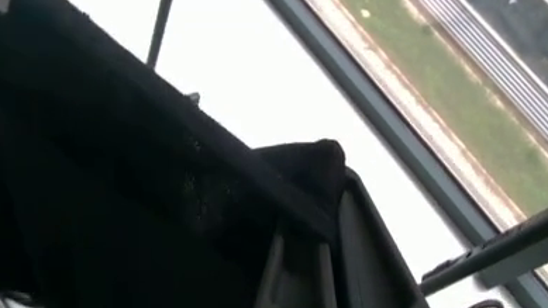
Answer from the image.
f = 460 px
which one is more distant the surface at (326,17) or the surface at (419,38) The surface at (326,17)
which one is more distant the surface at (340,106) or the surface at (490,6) The surface at (340,106)
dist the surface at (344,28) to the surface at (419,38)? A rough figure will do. 1 ft
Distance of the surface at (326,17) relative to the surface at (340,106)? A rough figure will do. 1 ft
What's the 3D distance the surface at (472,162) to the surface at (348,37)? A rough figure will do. 2 ft
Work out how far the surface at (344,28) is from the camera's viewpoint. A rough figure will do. 5 ft
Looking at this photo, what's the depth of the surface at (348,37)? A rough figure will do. 5 ft
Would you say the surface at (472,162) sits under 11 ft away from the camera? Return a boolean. True
